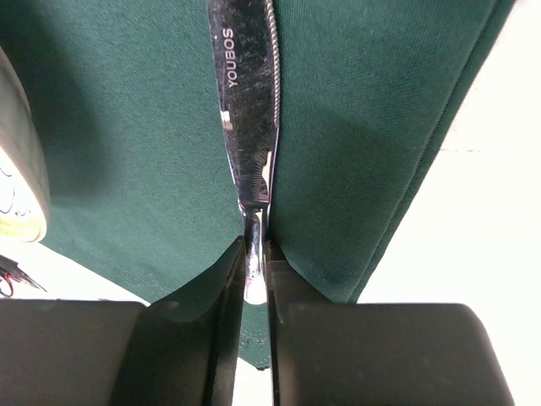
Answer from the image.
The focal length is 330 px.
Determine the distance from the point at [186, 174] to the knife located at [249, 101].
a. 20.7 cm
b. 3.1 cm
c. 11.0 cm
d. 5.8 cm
d.
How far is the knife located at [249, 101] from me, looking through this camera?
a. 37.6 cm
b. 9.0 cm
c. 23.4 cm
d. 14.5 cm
b.
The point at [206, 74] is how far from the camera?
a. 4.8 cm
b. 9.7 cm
b.
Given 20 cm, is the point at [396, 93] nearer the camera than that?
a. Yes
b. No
a.
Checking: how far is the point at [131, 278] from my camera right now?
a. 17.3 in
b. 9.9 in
b.
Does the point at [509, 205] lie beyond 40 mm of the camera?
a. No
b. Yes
b.
